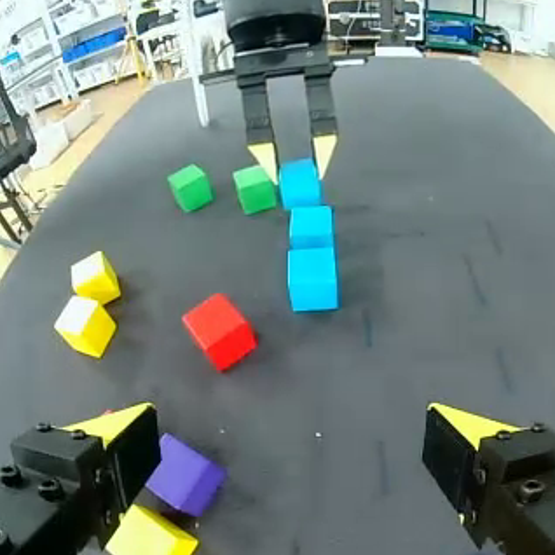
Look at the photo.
Compared with the left side of the image, does the right side show more or less of the purple cube seen at column 185, row 480? Answer in JSON. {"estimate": "less"}
Which has fewer pixel columns between it and the image's right edge: the purple cube seen at column 185, row 480 or the blue cube seen at column 315, row 288? Answer in JSON. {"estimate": "the blue cube"}
With y measured upward from the image's bottom edge, which of the end yellow cube seen at column 93, row 274 or the green cube seen at column 191, row 184 comes first when sorting by y descending? Answer in JSON. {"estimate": "the green cube"}
If the photo were a map with north at the top, would the green cube seen at column 191, row 184 be north of the purple cube seen at column 185, row 480? Answer in JSON. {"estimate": "yes"}
To shift the view from the blue cube seen at column 315, row 288 toward the green cube seen at column 191, row 184, should the camera pan left or right? Answer in JSON. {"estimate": "left"}
